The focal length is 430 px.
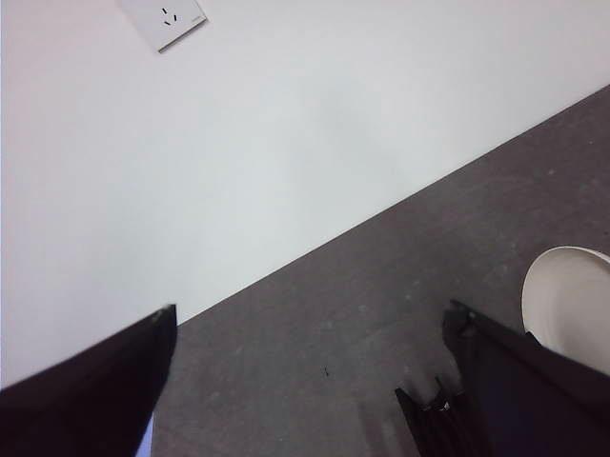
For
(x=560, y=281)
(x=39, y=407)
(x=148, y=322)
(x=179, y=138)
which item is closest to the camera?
(x=39, y=407)

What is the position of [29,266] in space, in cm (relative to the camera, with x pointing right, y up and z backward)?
(-54.3, -7.1, -83.4)

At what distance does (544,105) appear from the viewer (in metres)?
0.835

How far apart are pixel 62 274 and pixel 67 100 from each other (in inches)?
13.76

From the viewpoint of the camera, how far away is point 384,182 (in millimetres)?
863

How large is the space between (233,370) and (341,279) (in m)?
0.257

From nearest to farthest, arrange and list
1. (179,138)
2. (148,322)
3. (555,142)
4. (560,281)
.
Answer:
(148,322) → (560,281) → (179,138) → (555,142)

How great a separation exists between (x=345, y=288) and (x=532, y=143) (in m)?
0.454

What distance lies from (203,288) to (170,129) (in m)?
0.349

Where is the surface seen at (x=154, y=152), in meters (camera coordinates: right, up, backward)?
(-0.274, 0.133, -0.755)

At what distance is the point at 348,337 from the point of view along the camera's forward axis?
72.2 centimetres

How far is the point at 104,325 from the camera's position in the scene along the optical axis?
93.0 centimetres

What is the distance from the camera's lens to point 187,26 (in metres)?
0.669

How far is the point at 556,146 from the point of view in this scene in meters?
0.796

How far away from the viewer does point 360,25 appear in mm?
702

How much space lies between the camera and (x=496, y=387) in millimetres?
103

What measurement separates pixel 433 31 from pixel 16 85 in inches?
26.27

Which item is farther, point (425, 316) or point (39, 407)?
point (425, 316)

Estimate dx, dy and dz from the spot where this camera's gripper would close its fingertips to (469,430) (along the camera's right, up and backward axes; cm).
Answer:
(18.9, -21.7, -39.2)

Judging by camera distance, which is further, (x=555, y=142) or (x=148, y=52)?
(x=555, y=142)

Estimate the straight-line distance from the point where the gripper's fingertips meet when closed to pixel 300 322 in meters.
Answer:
0.674

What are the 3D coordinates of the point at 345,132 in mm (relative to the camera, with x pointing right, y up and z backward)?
(61, 177, -791)

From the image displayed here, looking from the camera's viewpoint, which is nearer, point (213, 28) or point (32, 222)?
point (213, 28)

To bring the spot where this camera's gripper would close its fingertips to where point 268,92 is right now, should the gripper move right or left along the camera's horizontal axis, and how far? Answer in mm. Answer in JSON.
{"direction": "left", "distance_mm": 74}

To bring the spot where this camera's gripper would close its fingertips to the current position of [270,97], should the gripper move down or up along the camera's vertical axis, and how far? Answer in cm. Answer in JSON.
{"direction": "up", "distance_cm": 25.2}

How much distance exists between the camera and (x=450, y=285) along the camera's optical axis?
0.702m

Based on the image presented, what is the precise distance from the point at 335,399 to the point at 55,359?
2.202 feet
